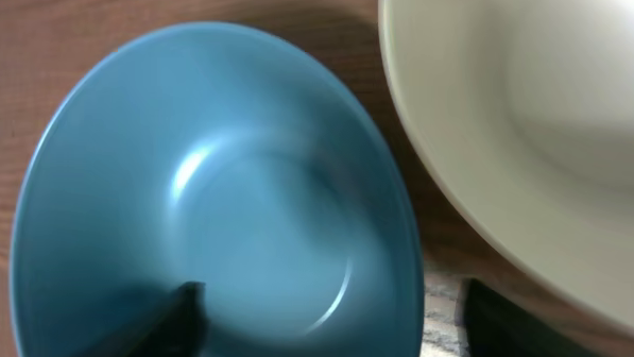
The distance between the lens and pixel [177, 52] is 14.1cm.
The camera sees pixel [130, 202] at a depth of 18.0cm.
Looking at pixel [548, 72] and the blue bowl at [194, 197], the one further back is the blue bowl at [194, 197].
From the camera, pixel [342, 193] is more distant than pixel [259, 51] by 3.5cm.
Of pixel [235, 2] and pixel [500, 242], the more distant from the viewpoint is pixel [235, 2].
